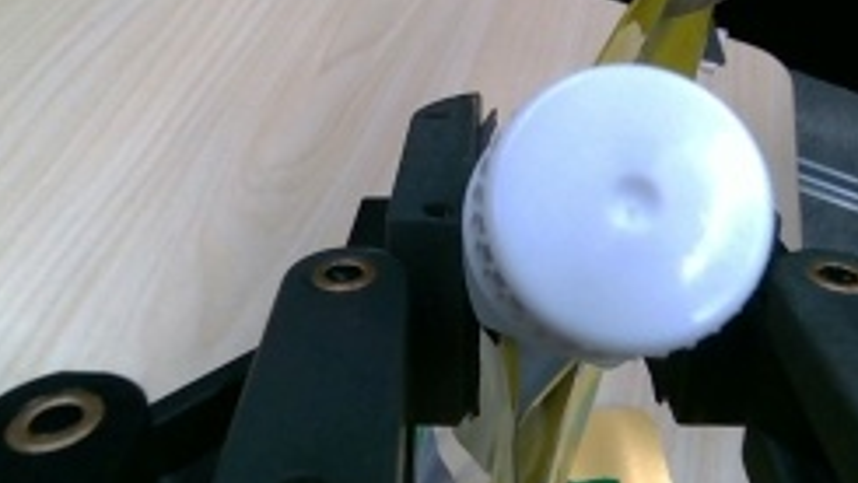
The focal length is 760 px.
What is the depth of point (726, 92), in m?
0.443
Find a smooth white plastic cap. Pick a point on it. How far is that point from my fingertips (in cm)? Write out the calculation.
Where the fingertips would meet: pixel (566, 204), depth ≈ 11.2 cm
Smooth white plastic cap: pixel (618, 218), depth ≈ 7.1 cm
Ahead = object depth - fingertip depth = 7.1 - 11.2 = -4.1 cm
Right of the fingertips ≈ 0.1 cm
Down from the fingertips ≈ -0.1 cm
Total distance = sqrt(ahead^2 + right^2 + down^2) = sqrt((-4.1)^2 + 0.1^2 + (-0.1)^2) = 4.1 cm
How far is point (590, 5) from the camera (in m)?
0.473
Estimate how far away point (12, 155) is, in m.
0.316
